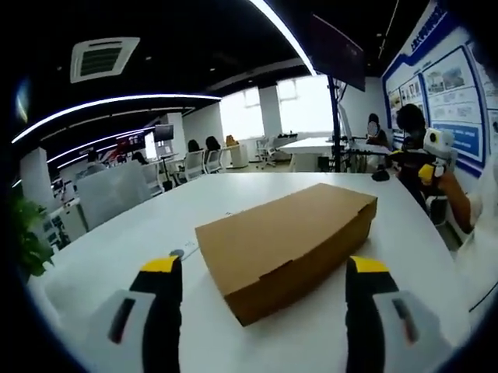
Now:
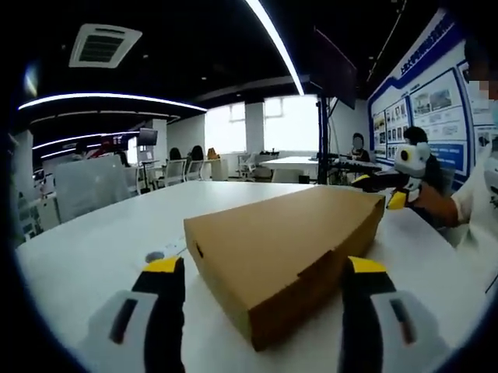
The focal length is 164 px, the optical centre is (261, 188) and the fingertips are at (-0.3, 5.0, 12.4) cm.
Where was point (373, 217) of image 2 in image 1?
[361, 218]
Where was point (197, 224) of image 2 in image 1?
[204, 232]
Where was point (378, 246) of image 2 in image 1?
[370, 243]
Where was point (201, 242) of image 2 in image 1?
[204, 248]
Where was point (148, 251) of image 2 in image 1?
[170, 249]
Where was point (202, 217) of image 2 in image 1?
[209, 225]
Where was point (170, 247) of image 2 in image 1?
[189, 245]
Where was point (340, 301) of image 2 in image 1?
[329, 291]
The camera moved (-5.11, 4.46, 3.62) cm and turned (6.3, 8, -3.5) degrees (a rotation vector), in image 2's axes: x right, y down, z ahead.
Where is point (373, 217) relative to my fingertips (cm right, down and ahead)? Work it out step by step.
In image 1: (361, 218)
Lens distortion: too large to triangulate
Estimated depth: about 19.5 cm
Right of the camera: about 16.3 cm
Down from the camera: about 4.2 cm
Offset = (right, down, depth) - fingertips = (16.3, 4.2, 19.5) - (-0.3, 5.0, 12.4) = (16.6, -0.8, 7.1) cm
Between the fingers? no
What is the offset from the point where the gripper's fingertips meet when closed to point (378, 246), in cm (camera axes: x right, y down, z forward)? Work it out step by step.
In image 1: (370, 243)
Lens distortion: too large to triangulate
Estimated depth: about 23.7 cm
Right of the camera: about 22.3 cm
Down from the camera: about 11.0 cm
Offset = (right, down, depth) - fingertips = (22.3, 11.0, 23.7) - (-0.3, 5.0, 12.4) = (22.6, 6.0, 11.3) cm
Between the fingers? no
